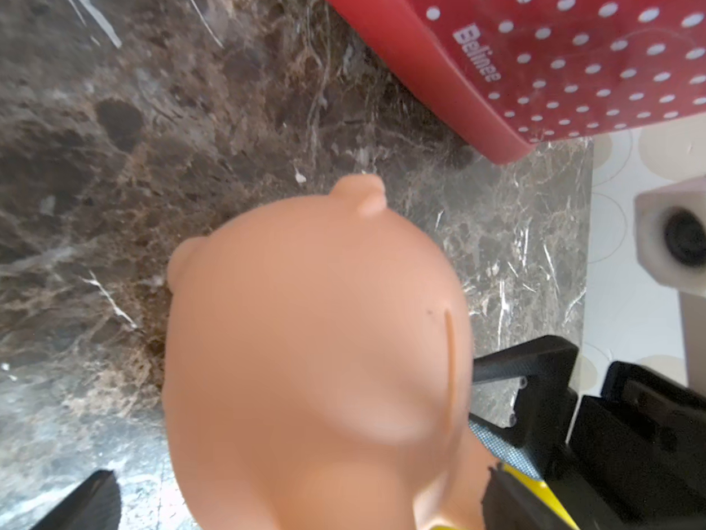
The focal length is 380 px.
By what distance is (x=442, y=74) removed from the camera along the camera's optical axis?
0.22 meters

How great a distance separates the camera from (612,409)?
18.4 cm

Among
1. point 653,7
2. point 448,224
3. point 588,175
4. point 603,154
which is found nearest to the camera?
point 653,7

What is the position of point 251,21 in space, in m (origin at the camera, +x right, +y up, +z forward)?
(-0.046, 0.101, 0.167)

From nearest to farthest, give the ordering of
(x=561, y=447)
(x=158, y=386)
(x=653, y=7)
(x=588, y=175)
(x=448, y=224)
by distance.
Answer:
1. (x=158, y=386)
2. (x=653, y=7)
3. (x=561, y=447)
4. (x=448, y=224)
5. (x=588, y=175)

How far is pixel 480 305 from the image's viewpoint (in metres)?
0.36

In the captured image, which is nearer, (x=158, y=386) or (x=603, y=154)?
(x=158, y=386)

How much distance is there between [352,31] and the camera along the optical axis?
21.6 cm

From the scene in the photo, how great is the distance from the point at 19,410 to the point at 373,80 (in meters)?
0.22

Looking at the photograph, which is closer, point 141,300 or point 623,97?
point 141,300

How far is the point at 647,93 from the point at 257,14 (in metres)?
0.21

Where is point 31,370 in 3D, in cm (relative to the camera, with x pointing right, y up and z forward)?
(-10.7, -3.3, 11.1)

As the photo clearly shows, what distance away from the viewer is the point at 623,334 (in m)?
0.64

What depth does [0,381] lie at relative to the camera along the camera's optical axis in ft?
0.35

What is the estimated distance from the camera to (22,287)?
0.357 ft

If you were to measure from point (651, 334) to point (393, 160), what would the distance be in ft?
1.89

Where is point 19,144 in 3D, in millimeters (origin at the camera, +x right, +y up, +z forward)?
(-105, 36, 107)

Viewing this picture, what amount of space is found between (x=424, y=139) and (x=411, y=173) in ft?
0.09

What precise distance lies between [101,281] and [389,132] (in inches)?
7.26

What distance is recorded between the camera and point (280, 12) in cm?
17.9

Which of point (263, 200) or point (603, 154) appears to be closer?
point (263, 200)

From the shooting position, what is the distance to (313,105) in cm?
19.7
